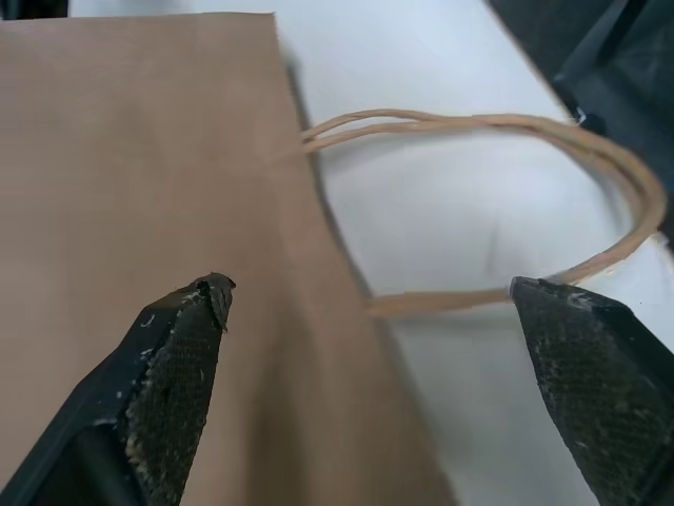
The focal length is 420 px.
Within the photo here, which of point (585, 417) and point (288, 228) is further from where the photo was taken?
point (288, 228)

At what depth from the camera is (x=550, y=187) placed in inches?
5.33

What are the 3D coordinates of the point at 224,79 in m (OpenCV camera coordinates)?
(-0.041, -0.064, 0.152)

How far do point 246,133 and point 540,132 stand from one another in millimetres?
102

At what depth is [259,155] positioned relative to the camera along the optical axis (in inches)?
5.84

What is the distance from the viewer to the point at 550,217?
13.3cm

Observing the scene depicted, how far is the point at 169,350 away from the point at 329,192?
10.3 cm

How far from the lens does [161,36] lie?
14.9 centimetres

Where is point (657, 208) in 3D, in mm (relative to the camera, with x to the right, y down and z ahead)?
(91, -13, 117)

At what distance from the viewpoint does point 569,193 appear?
0.132 meters

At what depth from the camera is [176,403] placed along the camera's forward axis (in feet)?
0.231

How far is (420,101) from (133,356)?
13.3 cm

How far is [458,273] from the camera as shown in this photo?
13.9 cm

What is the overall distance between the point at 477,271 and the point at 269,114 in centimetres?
9.3

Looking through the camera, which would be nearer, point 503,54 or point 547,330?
point 547,330

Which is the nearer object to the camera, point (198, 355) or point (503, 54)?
point (198, 355)

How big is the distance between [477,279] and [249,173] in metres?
0.085

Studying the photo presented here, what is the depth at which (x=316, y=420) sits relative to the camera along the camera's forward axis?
4.25 inches

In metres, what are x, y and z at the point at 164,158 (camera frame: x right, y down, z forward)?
(-0.058, -0.033, 0.141)

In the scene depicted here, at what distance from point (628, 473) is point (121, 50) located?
7.10 inches

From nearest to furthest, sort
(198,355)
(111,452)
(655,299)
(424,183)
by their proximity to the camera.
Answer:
(111,452), (198,355), (655,299), (424,183)

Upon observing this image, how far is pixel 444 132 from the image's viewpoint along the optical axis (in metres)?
0.152

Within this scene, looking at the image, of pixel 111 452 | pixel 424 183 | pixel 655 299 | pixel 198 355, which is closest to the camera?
pixel 111 452
